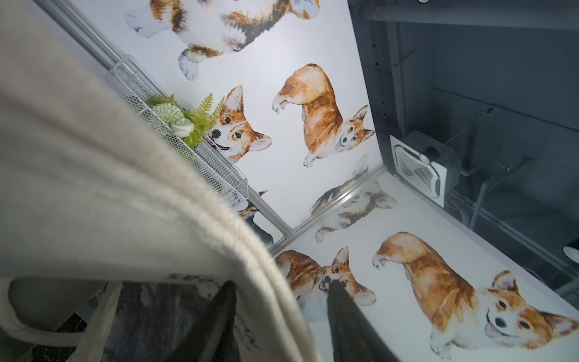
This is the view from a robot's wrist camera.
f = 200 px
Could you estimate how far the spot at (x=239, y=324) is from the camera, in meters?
about 0.10 meters
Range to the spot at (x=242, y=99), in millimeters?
about 563 millimeters
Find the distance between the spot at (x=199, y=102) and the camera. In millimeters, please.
about 527 millimeters
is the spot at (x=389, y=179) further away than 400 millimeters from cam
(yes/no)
yes
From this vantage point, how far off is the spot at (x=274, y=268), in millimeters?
about 92 millimeters
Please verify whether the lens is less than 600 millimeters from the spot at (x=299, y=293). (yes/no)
no
